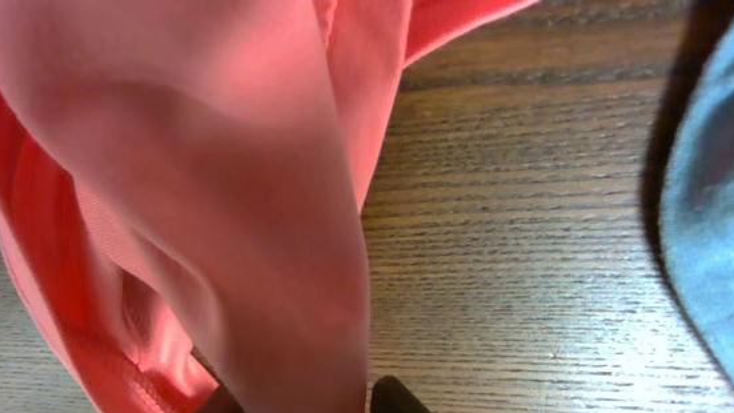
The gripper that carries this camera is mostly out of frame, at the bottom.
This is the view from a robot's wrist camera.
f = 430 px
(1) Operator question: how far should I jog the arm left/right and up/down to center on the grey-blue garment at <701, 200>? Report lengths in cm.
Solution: right 7.6 centimeters, up 4.3 centimeters
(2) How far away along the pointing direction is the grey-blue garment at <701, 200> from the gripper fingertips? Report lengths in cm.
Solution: about 0.7 centimeters
